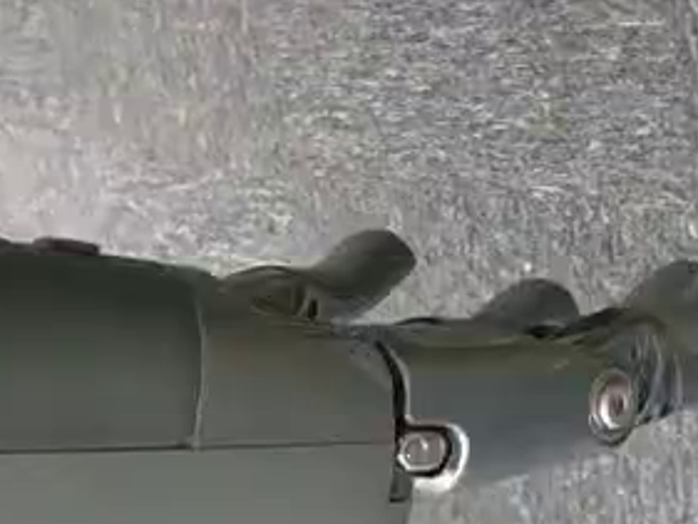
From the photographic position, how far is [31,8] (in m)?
1.49

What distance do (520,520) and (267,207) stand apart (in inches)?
16.86

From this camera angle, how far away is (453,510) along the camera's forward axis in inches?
43.50

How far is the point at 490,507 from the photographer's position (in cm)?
105.2

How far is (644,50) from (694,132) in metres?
0.07

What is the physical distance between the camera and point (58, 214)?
164.7 cm

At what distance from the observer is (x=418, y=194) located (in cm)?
97.8

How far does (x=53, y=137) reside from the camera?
156.8 cm

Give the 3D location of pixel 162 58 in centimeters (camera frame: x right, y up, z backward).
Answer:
(-20.7, 23.4, -125.9)

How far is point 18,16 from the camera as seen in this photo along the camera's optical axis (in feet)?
5.04

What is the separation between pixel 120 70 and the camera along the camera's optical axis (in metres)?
1.36

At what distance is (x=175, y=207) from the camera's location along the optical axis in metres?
1.36

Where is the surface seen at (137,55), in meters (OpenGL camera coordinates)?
(-0.244, 0.246, -1.308)

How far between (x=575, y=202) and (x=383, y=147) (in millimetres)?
229

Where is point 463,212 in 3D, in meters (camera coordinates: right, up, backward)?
(0.102, 0.044, -0.937)
